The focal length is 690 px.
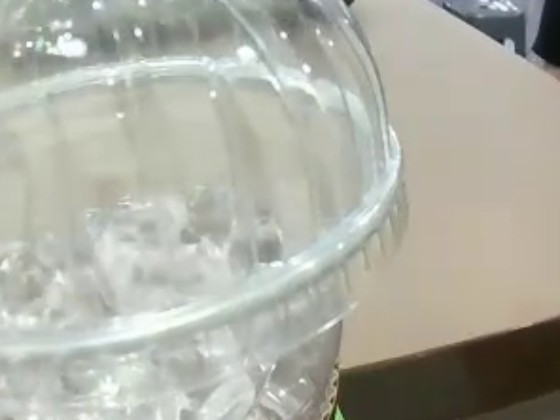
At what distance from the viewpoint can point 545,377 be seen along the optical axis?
0.270 metres

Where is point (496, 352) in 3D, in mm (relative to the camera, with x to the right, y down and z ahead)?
(88, 58, 264)

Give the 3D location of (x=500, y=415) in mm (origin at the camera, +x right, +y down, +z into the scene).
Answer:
(90, 84, 262)

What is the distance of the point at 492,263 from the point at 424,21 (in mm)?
421

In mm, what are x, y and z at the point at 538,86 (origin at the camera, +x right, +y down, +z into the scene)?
(221, -104, 552)

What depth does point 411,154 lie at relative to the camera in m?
0.454

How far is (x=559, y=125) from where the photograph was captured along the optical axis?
0.485m

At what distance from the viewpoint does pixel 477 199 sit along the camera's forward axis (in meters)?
0.404

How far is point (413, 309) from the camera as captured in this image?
323 millimetres

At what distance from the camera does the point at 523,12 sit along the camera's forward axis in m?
2.325

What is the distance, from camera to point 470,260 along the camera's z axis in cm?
35.4

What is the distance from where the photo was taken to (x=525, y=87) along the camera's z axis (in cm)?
54.8

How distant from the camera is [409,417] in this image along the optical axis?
257mm
